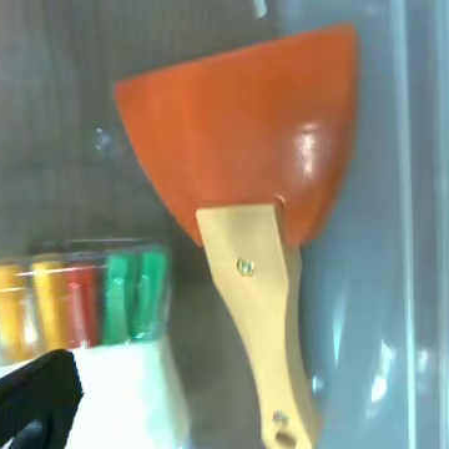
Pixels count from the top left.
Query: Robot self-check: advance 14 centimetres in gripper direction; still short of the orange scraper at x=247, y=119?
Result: No.
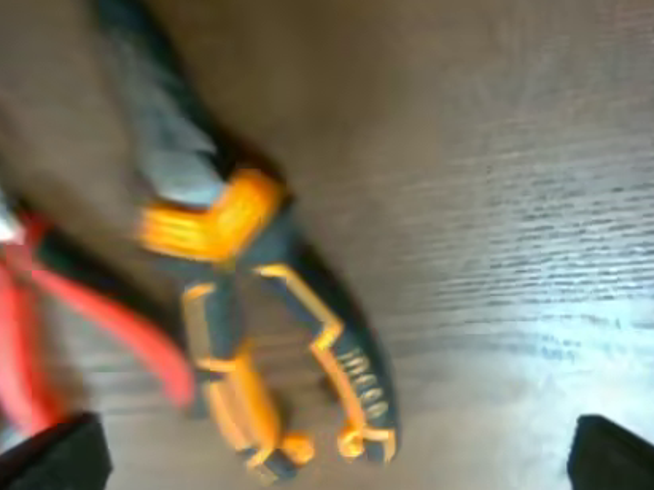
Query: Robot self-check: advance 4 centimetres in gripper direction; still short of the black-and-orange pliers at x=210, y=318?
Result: Yes.
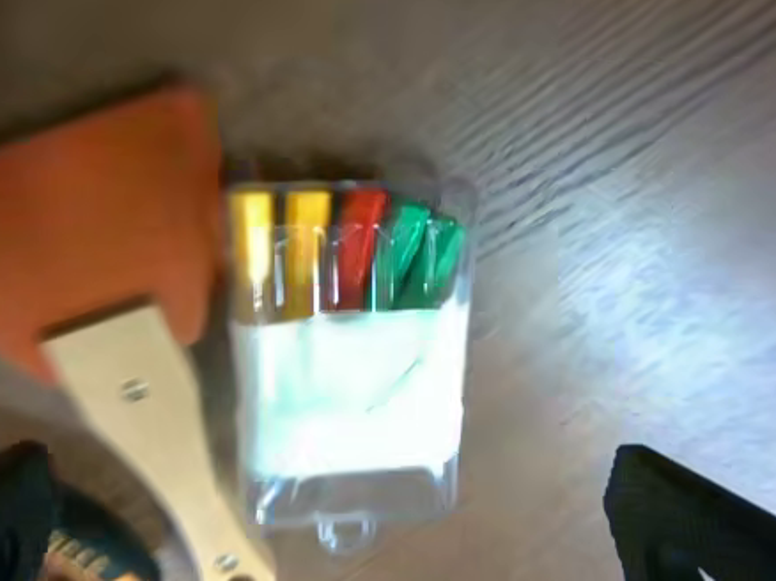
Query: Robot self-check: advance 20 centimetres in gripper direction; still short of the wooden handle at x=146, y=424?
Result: No.
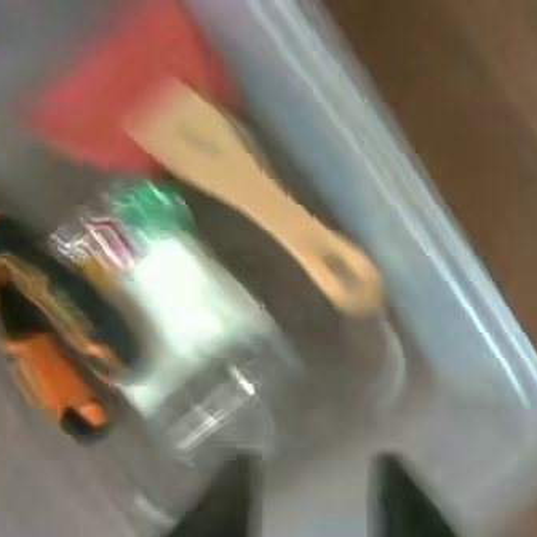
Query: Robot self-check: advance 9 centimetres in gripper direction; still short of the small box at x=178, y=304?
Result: Yes.
